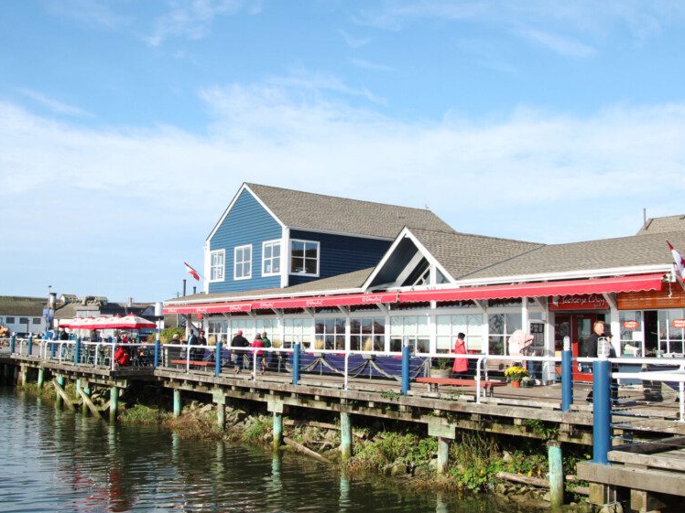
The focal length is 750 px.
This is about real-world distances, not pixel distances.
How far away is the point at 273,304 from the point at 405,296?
6.68m

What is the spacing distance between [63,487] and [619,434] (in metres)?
11.5

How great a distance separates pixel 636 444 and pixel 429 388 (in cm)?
864

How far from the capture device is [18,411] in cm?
2956

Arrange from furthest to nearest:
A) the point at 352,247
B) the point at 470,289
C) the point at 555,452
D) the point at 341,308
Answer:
the point at 352,247 > the point at 341,308 > the point at 470,289 > the point at 555,452

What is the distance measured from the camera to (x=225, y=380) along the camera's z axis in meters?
21.8

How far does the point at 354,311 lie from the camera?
2615 cm

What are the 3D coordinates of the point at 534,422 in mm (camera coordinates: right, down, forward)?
(3442, 2993, 13559)

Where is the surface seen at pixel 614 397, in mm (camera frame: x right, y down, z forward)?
(4829, 2502, 13426)

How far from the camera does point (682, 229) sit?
3378cm

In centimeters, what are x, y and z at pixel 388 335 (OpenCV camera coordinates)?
(151, 258, 2470)

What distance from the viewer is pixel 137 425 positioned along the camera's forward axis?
25380 mm

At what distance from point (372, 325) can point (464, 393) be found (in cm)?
933

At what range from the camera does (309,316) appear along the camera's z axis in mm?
28164

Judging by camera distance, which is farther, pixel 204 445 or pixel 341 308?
pixel 341 308

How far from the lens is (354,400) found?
17588mm

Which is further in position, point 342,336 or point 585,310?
point 342,336

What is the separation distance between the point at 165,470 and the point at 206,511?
428 centimetres

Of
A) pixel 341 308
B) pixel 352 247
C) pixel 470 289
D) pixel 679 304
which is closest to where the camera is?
pixel 679 304

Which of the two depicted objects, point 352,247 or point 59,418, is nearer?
point 59,418

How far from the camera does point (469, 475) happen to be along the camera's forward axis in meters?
14.7

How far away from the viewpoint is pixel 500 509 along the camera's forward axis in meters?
13.5

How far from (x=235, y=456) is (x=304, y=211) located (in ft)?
52.8
